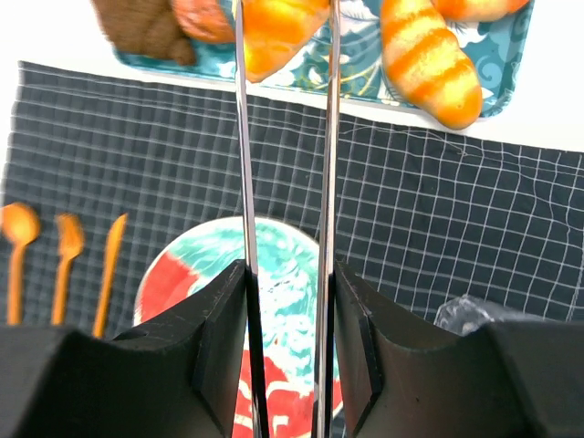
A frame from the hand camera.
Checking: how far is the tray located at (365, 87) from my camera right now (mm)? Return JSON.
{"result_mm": 327}

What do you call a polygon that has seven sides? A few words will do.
A heptagon

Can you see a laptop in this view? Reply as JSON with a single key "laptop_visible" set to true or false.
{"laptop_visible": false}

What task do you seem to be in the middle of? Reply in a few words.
Moving bread between tray and plate

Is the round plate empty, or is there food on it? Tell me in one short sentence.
The round plate looks empty.

